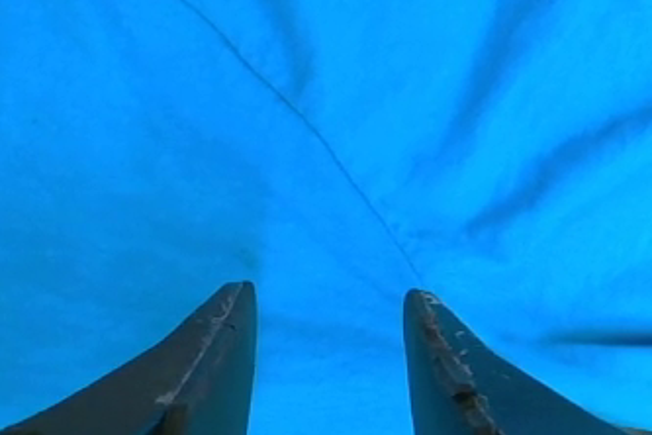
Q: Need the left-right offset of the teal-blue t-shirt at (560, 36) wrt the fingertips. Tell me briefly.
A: For the teal-blue t-shirt at (560, 36): 7.4 cm to the right.
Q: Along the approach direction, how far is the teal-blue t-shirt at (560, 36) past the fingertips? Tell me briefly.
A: 12.7 cm more.
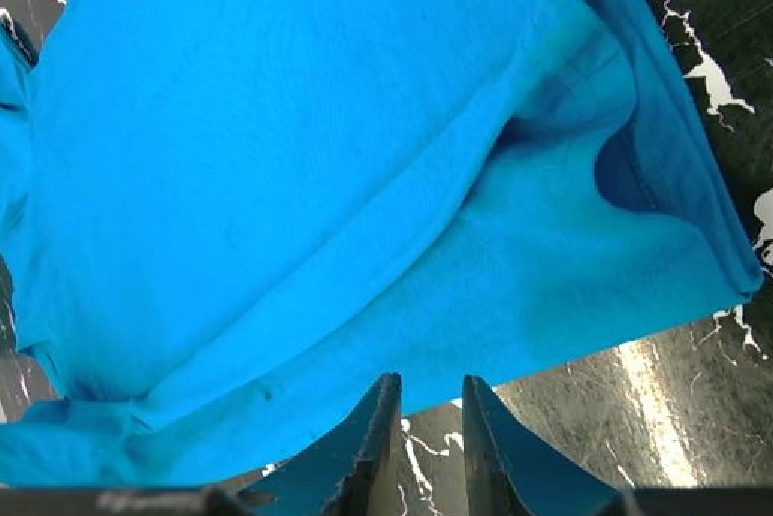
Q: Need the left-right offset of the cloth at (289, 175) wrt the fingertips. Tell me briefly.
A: For the cloth at (289, 175): 7.0 cm to the left.
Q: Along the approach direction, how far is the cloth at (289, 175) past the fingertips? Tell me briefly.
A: 15.4 cm more.
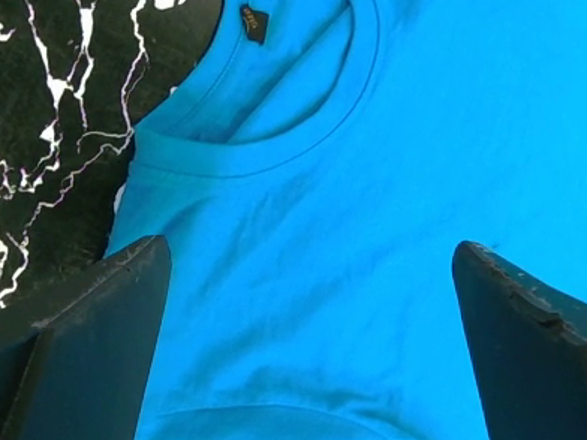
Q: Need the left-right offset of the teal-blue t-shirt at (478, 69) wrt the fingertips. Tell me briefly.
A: For the teal-blue t-shirt at (478, 69): 10.3 cm to the right.
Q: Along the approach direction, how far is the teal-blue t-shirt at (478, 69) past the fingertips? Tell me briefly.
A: 21.9 cm more.
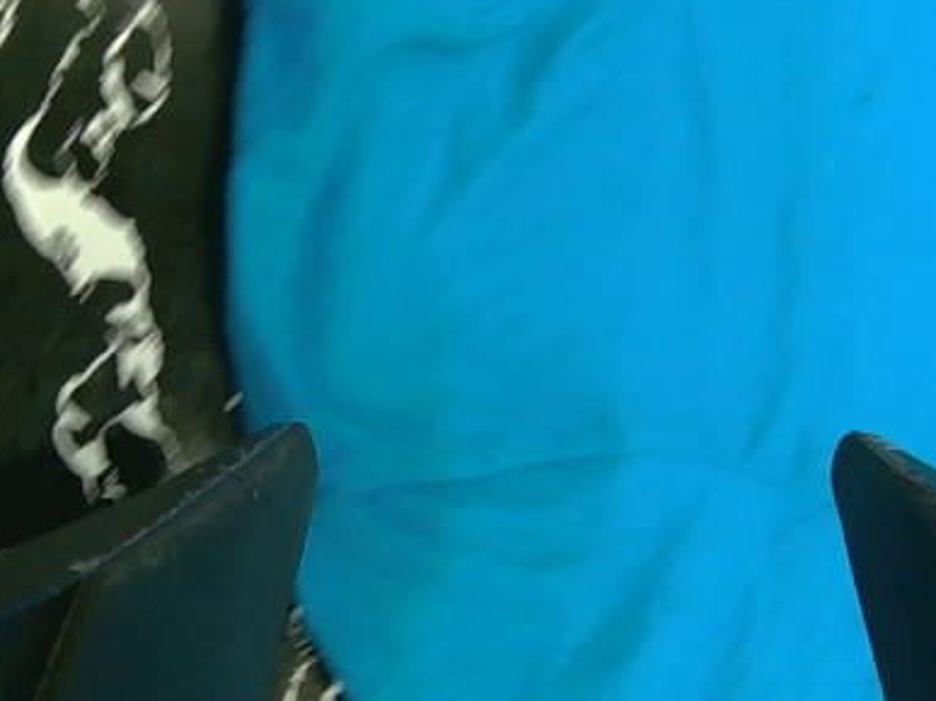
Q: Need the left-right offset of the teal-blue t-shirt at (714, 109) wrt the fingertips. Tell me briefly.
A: For the teal-blue t-shirt at (714, 109): 4.1 cm to the right.
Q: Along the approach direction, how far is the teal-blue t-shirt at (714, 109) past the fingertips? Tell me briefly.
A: 16.9 cm more.
